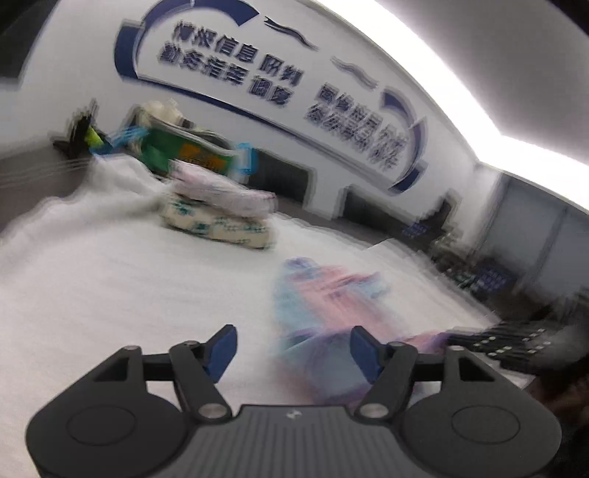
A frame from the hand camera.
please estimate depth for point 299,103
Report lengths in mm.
Around 2472mm

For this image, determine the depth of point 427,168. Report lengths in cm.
Around 341.0cm

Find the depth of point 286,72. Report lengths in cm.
Around 226.3cm

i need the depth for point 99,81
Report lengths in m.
Around 1.612m

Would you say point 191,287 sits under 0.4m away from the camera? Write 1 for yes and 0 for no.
1

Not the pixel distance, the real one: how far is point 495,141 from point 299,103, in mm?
Around 3339mm

